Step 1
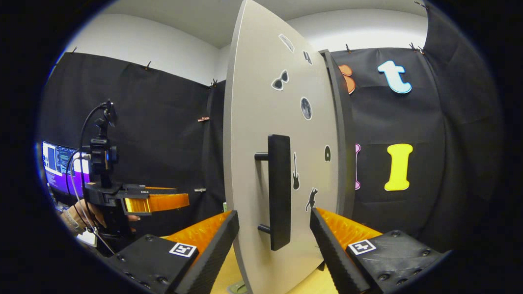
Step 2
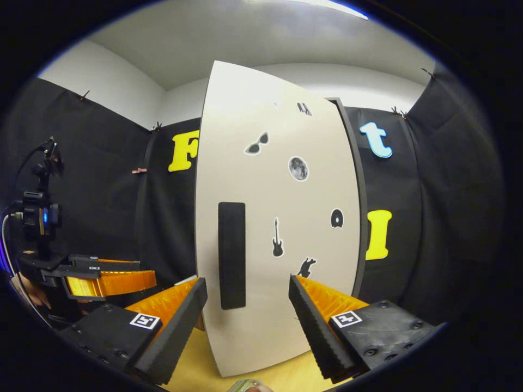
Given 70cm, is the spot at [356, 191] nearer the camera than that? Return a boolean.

True

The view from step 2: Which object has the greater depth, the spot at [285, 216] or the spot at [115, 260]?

The spot at [115, 260]

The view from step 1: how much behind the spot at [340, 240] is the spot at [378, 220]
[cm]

Approximately 59cm

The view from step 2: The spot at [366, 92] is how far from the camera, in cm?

Approximately 98cm

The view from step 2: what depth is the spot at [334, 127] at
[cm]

Approximately 39cm

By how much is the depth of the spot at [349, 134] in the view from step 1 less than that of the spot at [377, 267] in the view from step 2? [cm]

30cm

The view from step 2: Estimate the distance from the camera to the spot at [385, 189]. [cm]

Approximately 82cm

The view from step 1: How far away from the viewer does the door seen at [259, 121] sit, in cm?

Approximately 18cm

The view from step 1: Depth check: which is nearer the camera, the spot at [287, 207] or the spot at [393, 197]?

The spot at [287, 207]

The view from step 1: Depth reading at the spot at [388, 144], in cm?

Approximately 68cm

